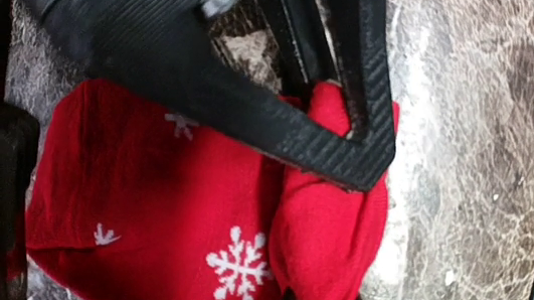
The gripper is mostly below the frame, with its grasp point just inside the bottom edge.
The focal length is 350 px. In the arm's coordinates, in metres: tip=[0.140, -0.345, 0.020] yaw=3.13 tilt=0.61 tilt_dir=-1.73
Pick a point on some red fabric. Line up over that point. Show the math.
Red fabric: at (146, 209)
Spot straight below the gripper: (320, 295)
Error right in the image ≈ -0.053 m
Error up in the image ≈ 0.024 m
Image right, in the arm's axes = (cos(yaw), sin(yaw)) = (cos(3.13), sin(3.13)) = (-1.000, 0.012)
Image up, in the arm's axes = (-sin(yaw), cos(yaw)) = (-0.012, -1.000)
Move = error right × image right + error up × image up = -0.053 × (-1.000, 0.012) + 0.024 × (-0.012, -1.000) = (0.053, -0.025) m
Goal = tip + move = (0.140, -0.345) + (0.053, -0.025) = (0.193, -0.370) m
Distance to move = √(0.053² + (-0.025)²) = 0.059 m
Lined up already (within 0.02 m)? 0.059 ≥ 0.02, so no
